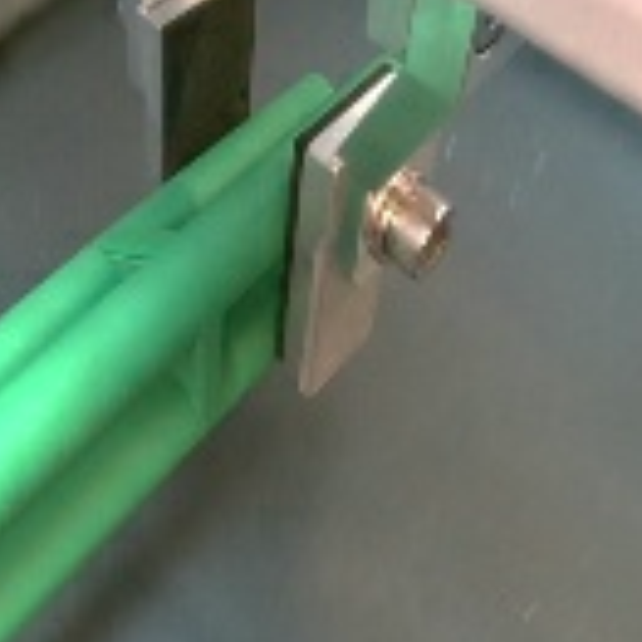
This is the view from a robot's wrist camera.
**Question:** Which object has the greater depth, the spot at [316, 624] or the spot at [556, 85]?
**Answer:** the spot at [556, 85]

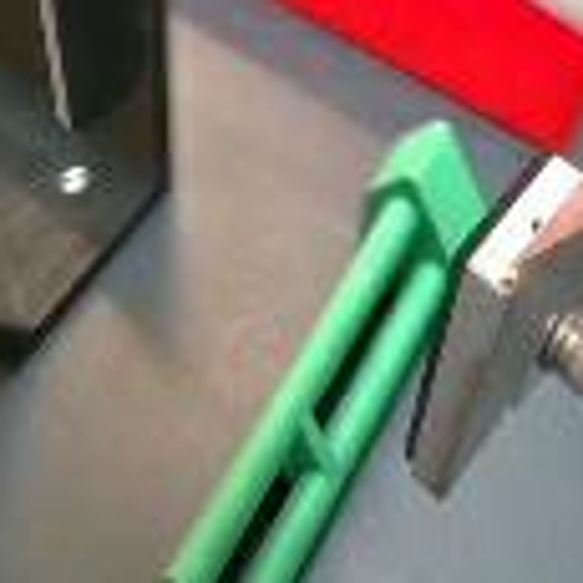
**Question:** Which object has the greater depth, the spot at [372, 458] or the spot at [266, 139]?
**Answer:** the spot at [266, 139]

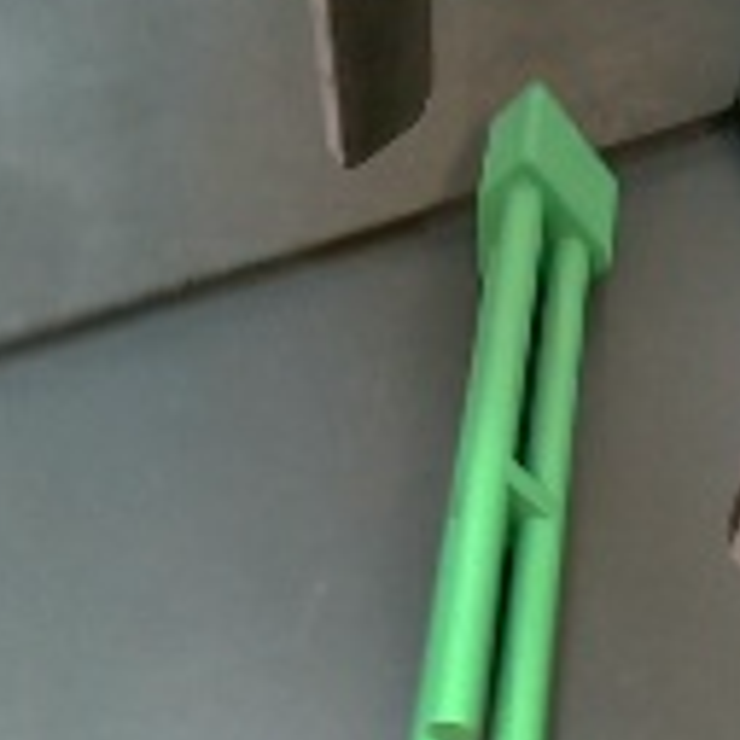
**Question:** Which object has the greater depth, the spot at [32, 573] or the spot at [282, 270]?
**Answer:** the spot at [282, 270]

